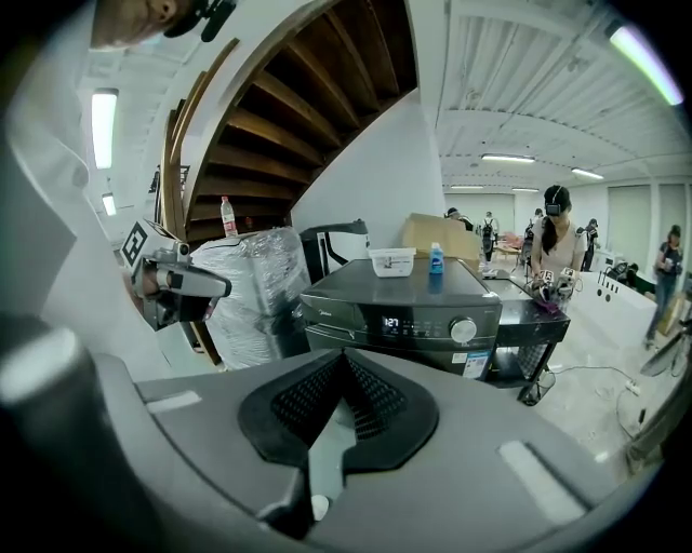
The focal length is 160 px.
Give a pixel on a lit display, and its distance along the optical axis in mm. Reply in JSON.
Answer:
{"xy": [390, 323], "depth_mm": 406}

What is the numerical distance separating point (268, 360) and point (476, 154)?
4836 mm

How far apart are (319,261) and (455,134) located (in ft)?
10.400

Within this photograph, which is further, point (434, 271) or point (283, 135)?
point (283, 135)

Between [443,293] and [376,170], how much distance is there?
1578 millimetres

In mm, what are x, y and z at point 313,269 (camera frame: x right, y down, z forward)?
(-307, -10, 1463)

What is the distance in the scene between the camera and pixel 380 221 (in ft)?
5.620

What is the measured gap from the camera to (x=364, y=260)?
2.979ft

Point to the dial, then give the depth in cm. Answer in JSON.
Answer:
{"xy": [464, 331], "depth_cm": 32.5}

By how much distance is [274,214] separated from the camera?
73.18 inches

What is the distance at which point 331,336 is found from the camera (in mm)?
506

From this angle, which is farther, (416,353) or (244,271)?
(244,271)

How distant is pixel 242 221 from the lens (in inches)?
60.88

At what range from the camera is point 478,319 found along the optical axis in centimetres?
32.4

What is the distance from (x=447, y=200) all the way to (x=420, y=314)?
218.44 inches

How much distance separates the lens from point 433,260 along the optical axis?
22.02 inches

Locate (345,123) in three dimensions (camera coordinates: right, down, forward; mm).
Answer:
(-11, -1445, 1273)

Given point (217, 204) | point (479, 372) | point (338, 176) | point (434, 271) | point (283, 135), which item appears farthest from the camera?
point (338, 176)

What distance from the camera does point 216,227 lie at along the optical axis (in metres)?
1.328
